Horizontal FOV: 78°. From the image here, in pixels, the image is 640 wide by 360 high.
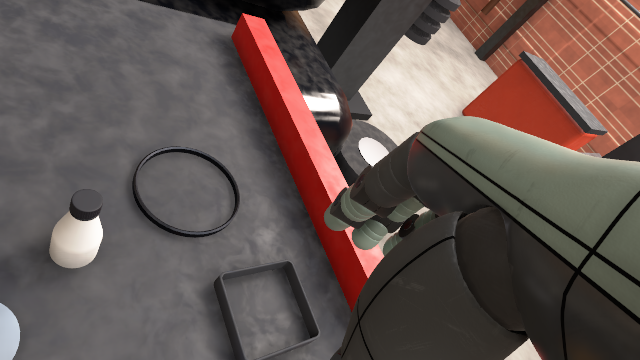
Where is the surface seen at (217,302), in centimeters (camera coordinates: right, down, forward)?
(-14.6, 17.4, 56.3)

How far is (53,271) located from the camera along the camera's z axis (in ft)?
1.56

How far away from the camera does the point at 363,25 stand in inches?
83.84

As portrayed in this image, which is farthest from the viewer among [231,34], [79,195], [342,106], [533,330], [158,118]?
[342,106]

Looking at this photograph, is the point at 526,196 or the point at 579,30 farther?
the point at 579,30

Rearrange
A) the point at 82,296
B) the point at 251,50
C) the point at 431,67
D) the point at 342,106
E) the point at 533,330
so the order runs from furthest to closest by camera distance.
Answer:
1. the point at 431,67
2. the point at 342,106
3. the point at 251,50
4. the point at 82,296
5. the point at 533,330

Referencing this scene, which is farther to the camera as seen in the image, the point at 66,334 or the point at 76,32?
the point at 76,32

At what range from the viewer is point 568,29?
468.3cm

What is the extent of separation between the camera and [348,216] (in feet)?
0.71

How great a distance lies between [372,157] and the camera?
1.92 meters

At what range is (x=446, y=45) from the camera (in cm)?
491.3

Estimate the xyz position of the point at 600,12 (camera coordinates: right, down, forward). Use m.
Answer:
(3.150, -1.881, 4.438)

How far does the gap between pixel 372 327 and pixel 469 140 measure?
0.06 meters

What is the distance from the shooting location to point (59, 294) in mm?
466

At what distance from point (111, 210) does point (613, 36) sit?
543.1 cm

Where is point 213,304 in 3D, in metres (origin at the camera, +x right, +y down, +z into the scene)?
(-0.150, 0.176, 0.558)

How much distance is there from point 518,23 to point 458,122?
578.3 centimetres

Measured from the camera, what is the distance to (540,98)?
10.740 ft

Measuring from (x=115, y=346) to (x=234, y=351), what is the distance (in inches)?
5.76

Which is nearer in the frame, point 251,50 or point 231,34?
point 251,50

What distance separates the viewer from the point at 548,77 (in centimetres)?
325.2

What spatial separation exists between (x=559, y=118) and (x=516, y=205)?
143.68 inches
